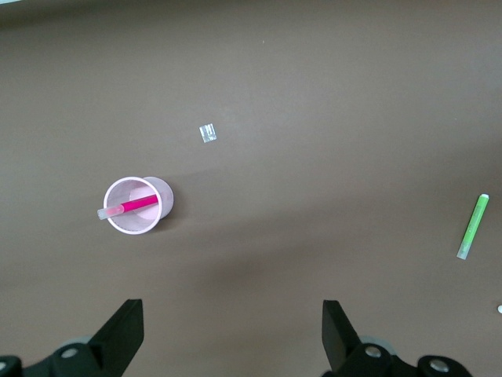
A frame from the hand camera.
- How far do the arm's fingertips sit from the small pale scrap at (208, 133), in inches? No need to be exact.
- About 17 in from the small pale scrap at (208, 133).
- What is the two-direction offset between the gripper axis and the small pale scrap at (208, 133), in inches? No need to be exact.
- The in-plane displacement from the gripper axis to the small pale scrap at (208, 133) amounts to 3 in left and 5 in up.
